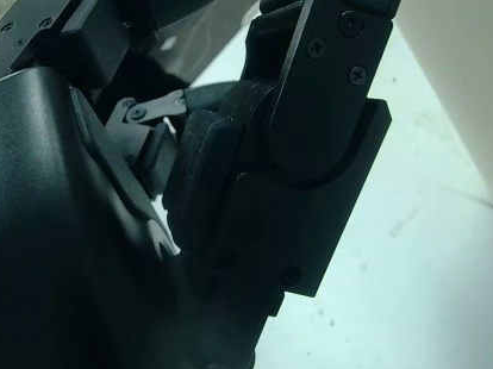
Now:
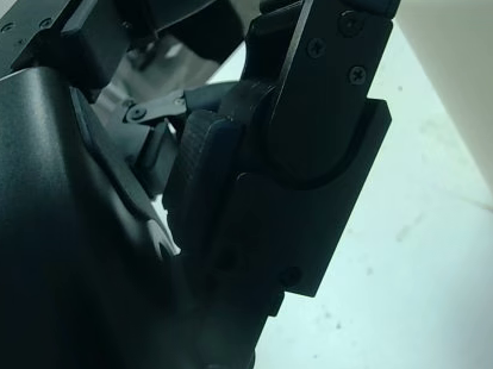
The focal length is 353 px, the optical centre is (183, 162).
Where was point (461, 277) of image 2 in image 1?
[456, 273]
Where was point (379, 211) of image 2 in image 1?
[373, 206]
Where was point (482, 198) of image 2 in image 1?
[478, 192]
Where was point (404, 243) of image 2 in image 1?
[398, 238]
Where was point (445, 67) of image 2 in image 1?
[440, 58]
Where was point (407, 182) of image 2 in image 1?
[402, 176]
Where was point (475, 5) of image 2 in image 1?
out of view
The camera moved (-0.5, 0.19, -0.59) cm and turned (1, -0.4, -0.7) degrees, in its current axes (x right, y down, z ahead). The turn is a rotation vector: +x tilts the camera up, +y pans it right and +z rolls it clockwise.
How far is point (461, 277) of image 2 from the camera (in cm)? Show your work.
Same point in image 1: (456, 273)
Lens distortion: small
Without the rotation = (456, 273) rotated by (-1, 0.4, 0.7) degrees = (460, 284)
Disparity in y = 284 - 277 = 7 px, too small to triangulate
Depth: about 19.7 cm
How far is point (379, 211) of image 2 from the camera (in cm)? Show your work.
Same point in image 1: (373, 206)
Lens distortion: small
Without the rotation = (373, 206) rotated by (-1, 0.4, 0.7) degrees = (376, 215)
Disparity in y = 215 - 211 = 4 px, too small to triangulate
Depth: about 25.2 cm
